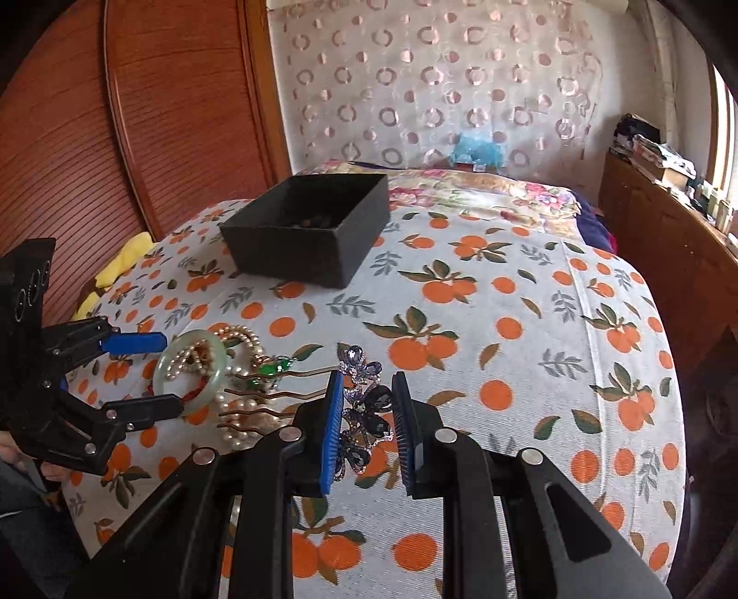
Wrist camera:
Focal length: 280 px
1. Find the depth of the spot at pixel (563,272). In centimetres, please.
22.4 centimetres, roughly.
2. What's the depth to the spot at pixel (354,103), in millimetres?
The spot at pixel (354,103) sits about 1689 millimetres away.
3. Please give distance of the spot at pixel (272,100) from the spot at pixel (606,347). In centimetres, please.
Roughly 248.3 centimetres in a straight line.
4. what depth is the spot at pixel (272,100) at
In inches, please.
It's roughly 67.3 inches from the lens.
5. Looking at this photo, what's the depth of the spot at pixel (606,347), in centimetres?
Its depth is about 16.1 centimetres.
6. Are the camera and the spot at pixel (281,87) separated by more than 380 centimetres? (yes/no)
No
